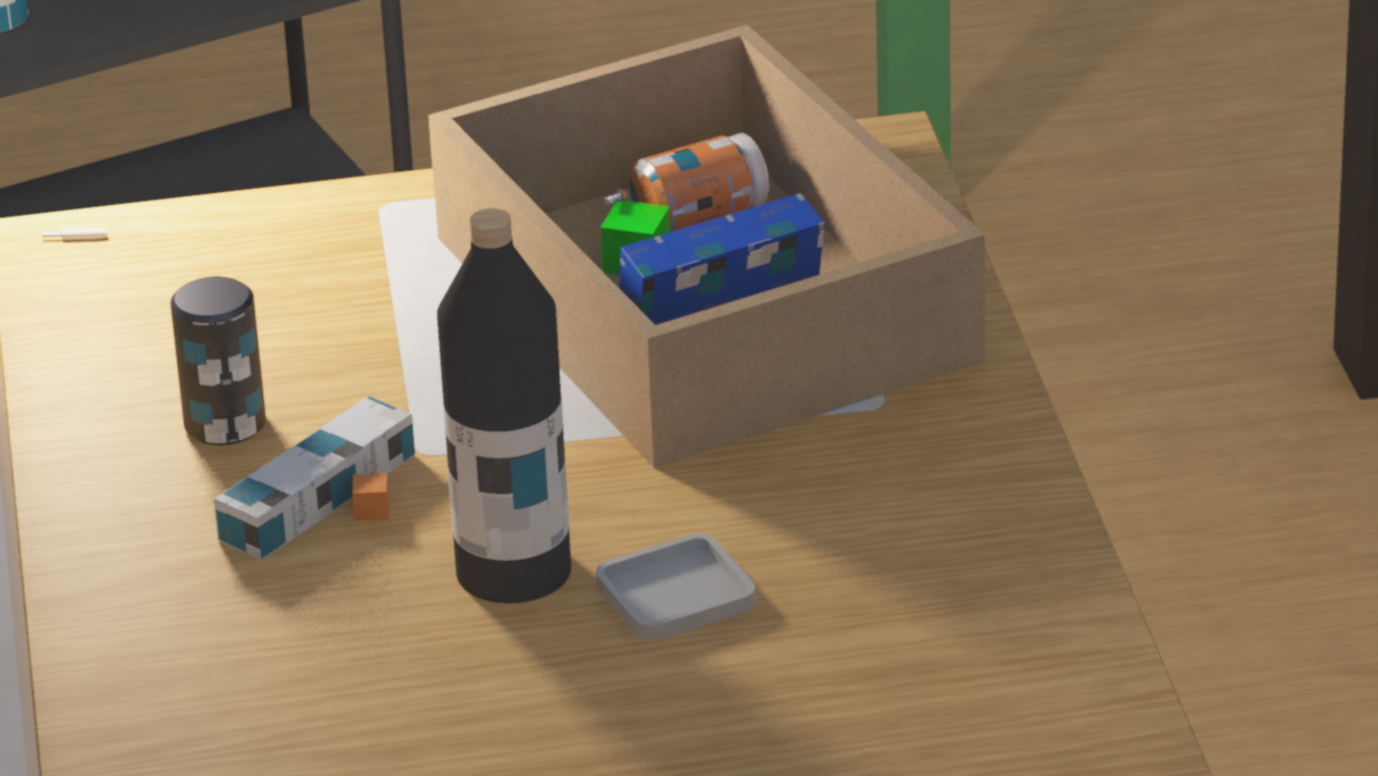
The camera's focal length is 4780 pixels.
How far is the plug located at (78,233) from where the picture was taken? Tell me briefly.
4.05 m, roughly.
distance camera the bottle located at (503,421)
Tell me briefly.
Roughly 3.50 m from the viewpoint.
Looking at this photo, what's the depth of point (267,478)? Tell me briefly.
That's 3.67 m.
